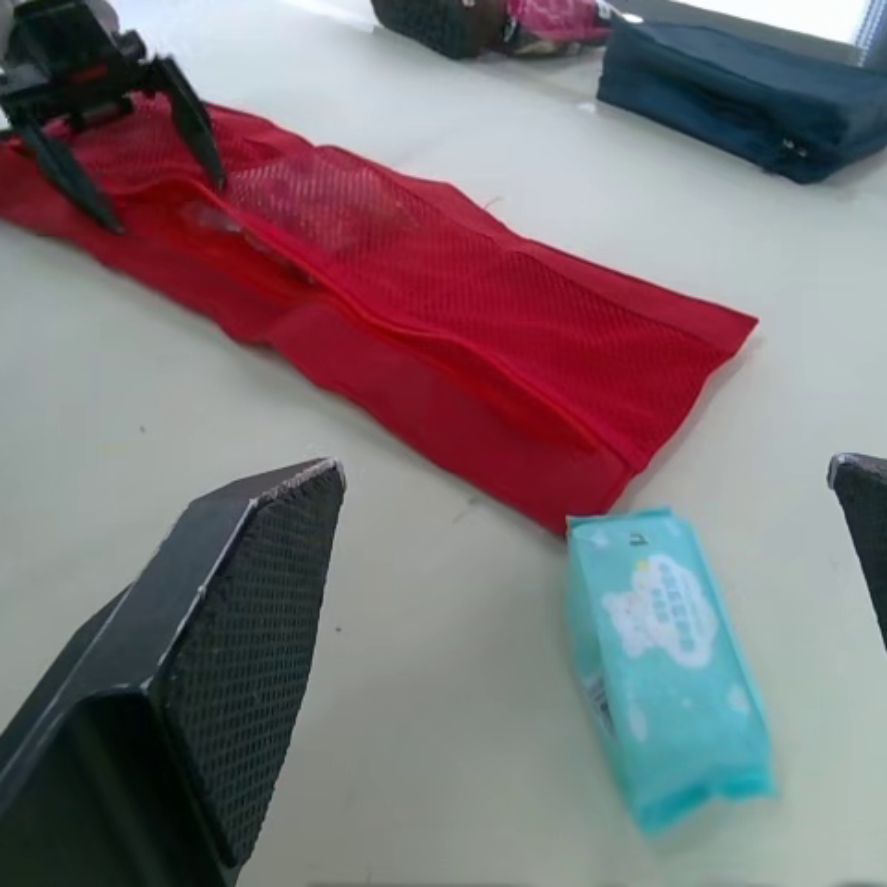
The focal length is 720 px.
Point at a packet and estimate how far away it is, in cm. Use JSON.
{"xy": [669, 666], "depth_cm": 20.4}
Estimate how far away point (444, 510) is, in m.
0.262
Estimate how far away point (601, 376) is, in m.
0.320
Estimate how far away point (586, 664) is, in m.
0.215
